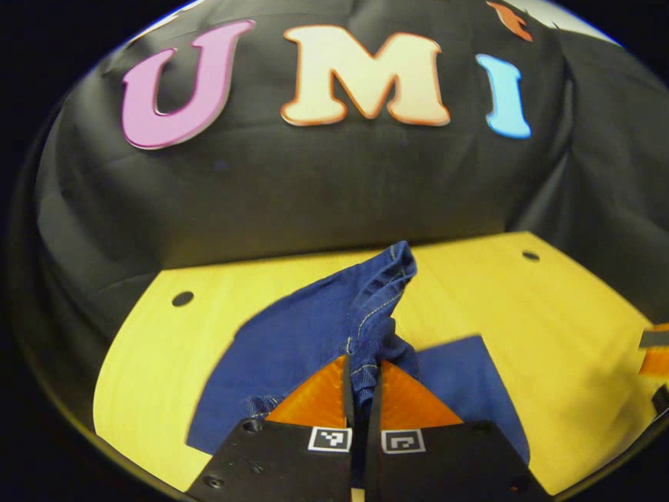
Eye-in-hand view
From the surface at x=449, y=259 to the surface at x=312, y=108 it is 472 mm.
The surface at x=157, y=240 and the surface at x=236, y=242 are 211 mm apart.
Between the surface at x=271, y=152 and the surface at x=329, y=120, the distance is 121 mm.
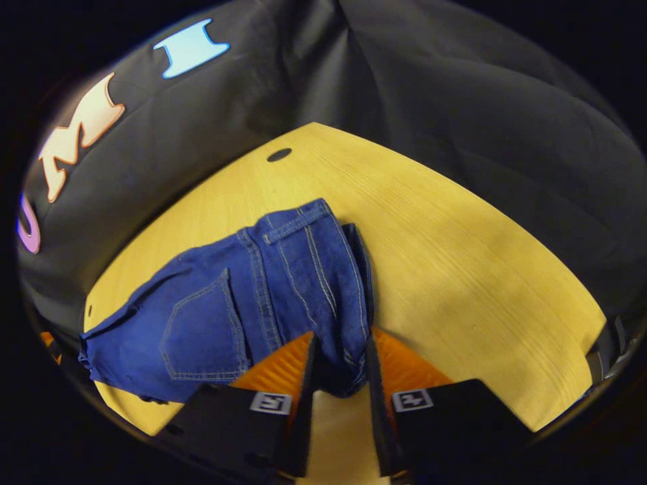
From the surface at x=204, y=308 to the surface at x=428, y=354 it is 211 mm.
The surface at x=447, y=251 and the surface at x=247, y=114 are 570 mm apart.
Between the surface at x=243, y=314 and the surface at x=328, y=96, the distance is 667 mm.
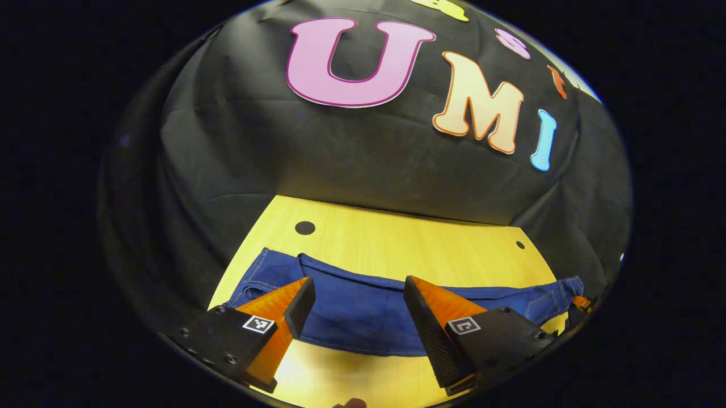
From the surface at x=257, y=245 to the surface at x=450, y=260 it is 510 mm.
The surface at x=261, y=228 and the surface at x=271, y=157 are 220 mm apart.
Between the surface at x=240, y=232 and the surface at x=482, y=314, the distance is 729 mm.
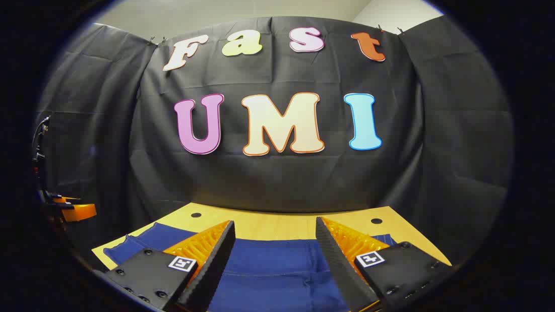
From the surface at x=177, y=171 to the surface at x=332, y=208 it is 743 mm.
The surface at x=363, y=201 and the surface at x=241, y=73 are 872 mm apart.
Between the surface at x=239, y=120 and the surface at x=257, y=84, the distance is 200 mm.
